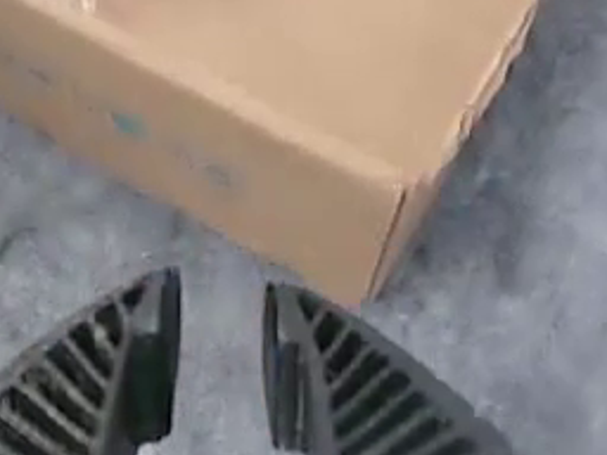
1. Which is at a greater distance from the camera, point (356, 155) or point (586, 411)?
Point (586, 411)
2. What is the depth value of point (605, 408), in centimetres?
27 centimeters
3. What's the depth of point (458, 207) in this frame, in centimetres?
30 centimeters
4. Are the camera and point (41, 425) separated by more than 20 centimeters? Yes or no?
No
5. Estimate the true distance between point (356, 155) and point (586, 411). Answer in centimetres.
10 centimeters
